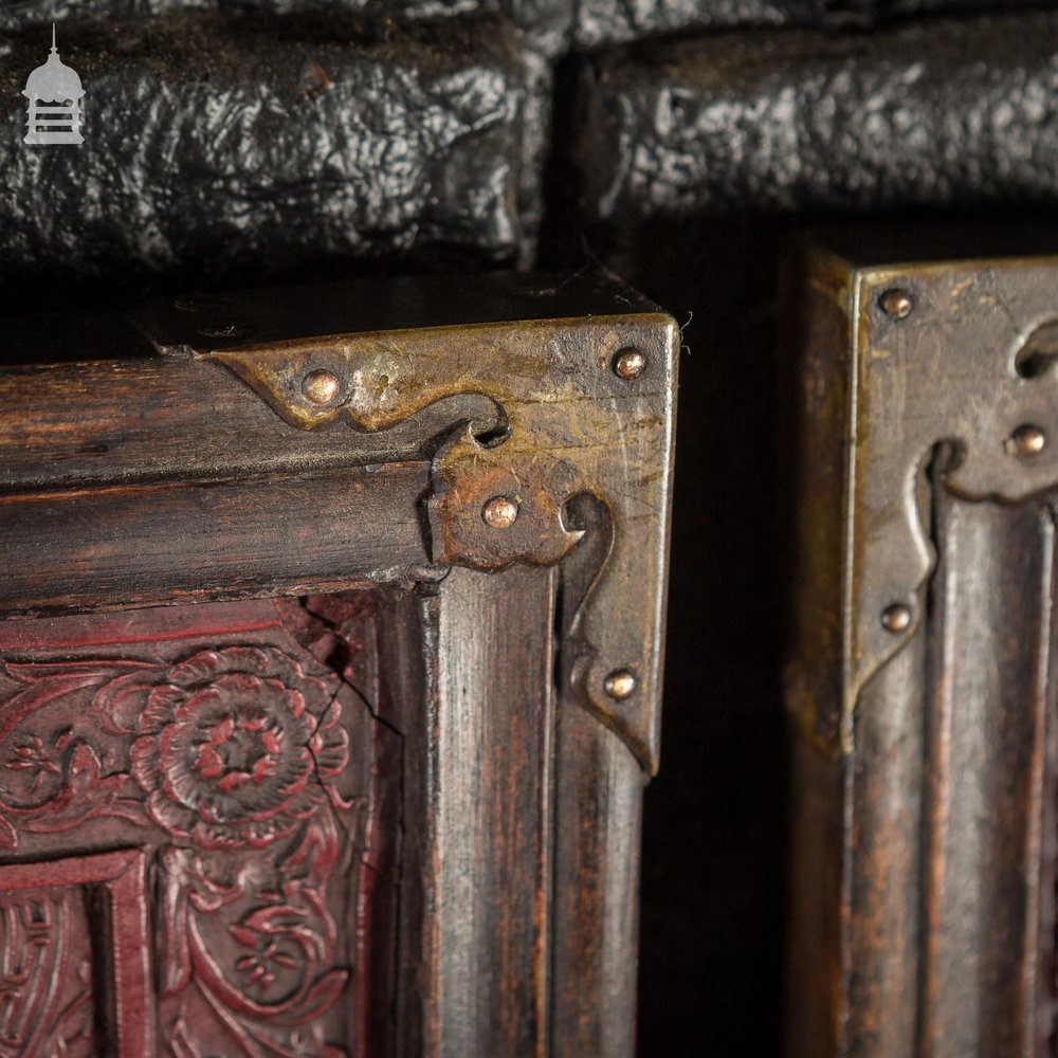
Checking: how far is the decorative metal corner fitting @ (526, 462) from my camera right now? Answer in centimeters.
It's roughly 27.8 cm from the lens.
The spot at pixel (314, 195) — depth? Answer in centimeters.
The camera is 29.6 cm from the spot at pixel (314, 195).
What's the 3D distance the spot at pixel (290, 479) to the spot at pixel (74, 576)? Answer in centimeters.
Best guess: 2.6 cm.
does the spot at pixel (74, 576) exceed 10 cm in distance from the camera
yes
